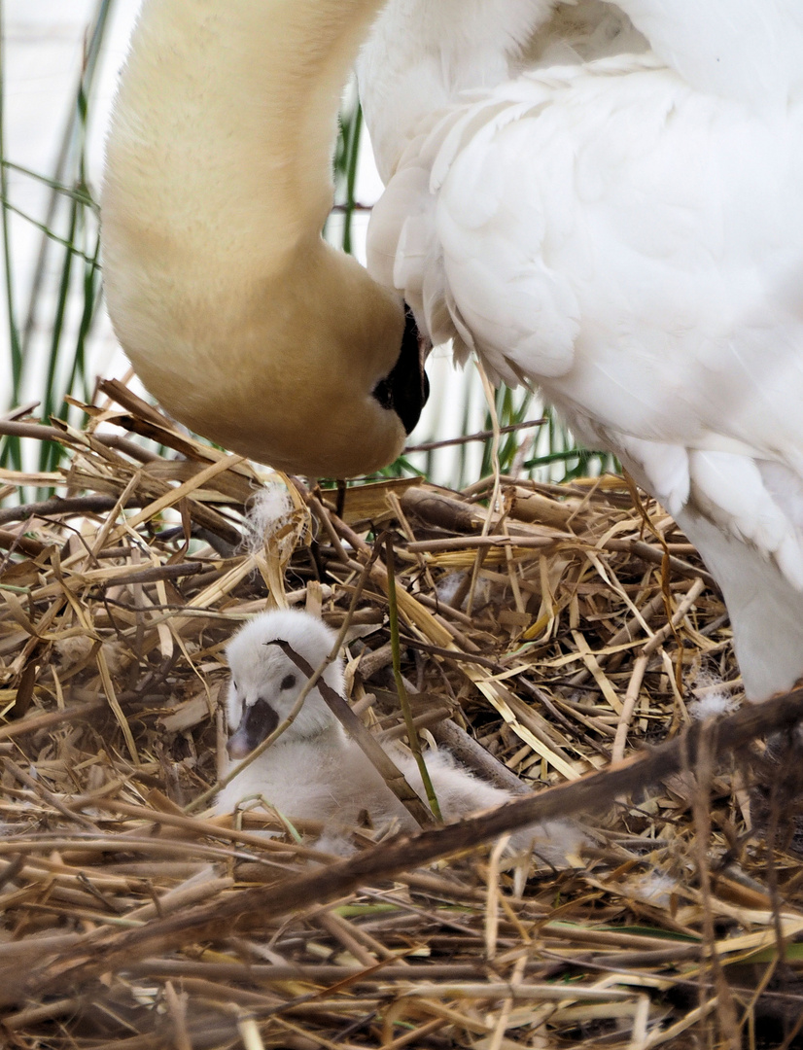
> How much more distant from the viewpoint is the surface at (400, 371) than the surface at (591, 337)?
129 millimeters.
> How far is the thin stick near (400, 682) away from the surface at (239, 216)?
185 millimeters.
> Estimate how far the surface at (591, 337) lies from the surface at (400, 371) in the physical scene.
145 millimeters.
